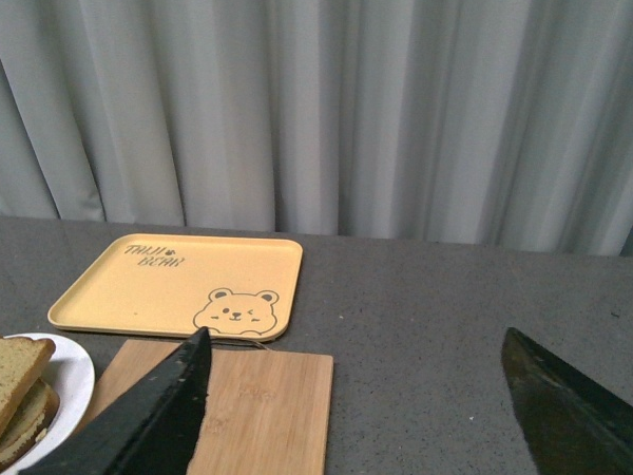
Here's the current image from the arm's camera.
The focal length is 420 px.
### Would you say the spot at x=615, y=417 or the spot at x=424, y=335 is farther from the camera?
The spot at x=424, y=335

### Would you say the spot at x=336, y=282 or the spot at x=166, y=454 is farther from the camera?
The spot at x=336, y=282

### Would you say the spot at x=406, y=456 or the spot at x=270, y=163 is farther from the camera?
The spot at x=270, y=163

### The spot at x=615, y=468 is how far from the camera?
6.7 cm

